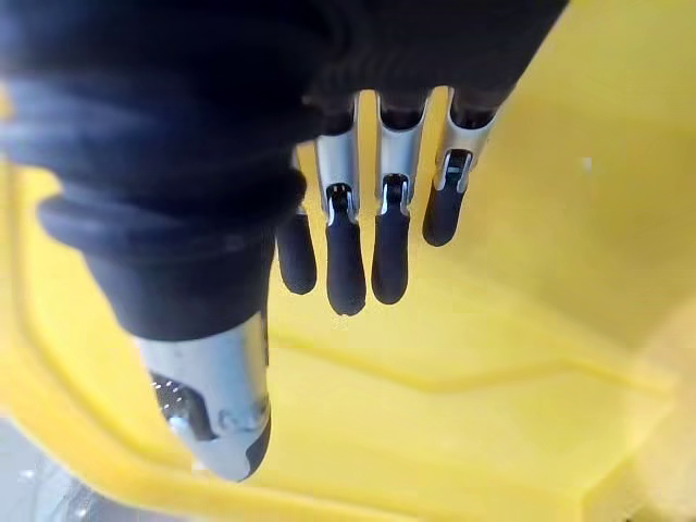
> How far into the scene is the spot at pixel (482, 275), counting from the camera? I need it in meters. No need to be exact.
approximately 0.16 meters
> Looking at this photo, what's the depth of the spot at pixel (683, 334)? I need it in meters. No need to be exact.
approximately 0.17 meters
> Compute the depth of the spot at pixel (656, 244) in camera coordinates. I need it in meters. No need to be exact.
approximately 0.15 meters
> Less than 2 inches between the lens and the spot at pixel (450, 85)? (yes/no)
no
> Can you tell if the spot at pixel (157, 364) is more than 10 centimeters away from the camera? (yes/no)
no
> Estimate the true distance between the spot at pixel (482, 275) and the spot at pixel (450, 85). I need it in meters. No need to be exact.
approximately 0.11 meters
